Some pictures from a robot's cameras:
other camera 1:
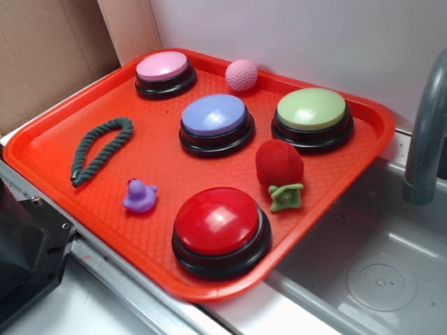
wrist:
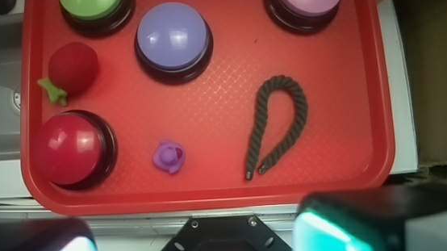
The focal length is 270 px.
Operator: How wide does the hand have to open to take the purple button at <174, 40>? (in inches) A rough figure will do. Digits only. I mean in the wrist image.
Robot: 3
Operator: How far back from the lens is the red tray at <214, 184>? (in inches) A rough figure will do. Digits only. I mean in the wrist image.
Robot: 11
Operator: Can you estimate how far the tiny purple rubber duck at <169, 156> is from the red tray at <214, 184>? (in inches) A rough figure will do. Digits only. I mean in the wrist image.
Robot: 2
